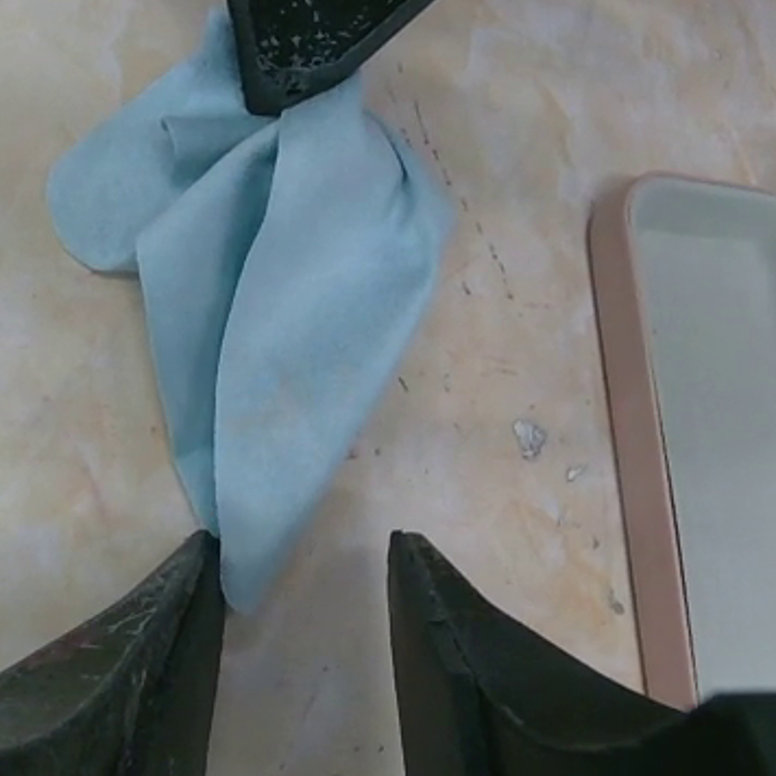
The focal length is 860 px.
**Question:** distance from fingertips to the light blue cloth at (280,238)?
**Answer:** Roughly 6 centimeters.

